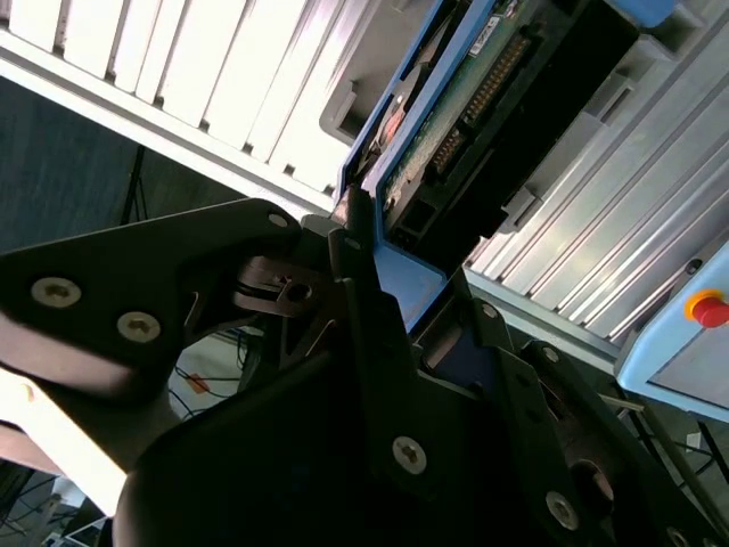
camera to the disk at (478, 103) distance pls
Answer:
About 4.7 inches
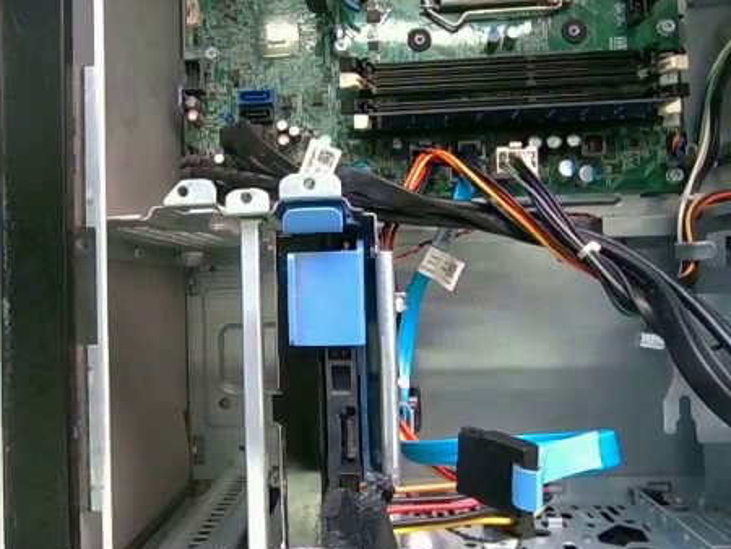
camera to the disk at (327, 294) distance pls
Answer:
About 7.0 inches
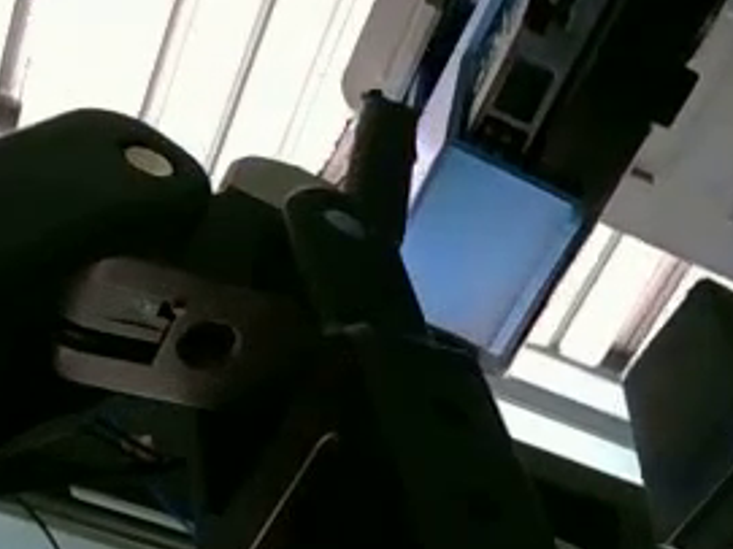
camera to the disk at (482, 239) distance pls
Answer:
About 5.8 inches
